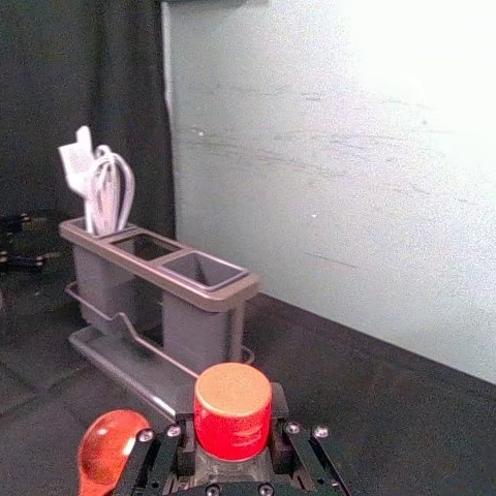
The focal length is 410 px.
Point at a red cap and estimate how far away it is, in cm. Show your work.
Pixel: (233, 411)
Endpoints: (233, 363), (233, 462)
Size in the image = 462 − 363 = 99 px
Physical size ≈ 3.0 cm
Distance = focal length × physical size ÷ size in the image = 410 × 3.0 ÷ 99 = 12.4 cm
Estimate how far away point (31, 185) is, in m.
0.96
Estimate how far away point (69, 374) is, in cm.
45.9
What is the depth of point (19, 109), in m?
0.88
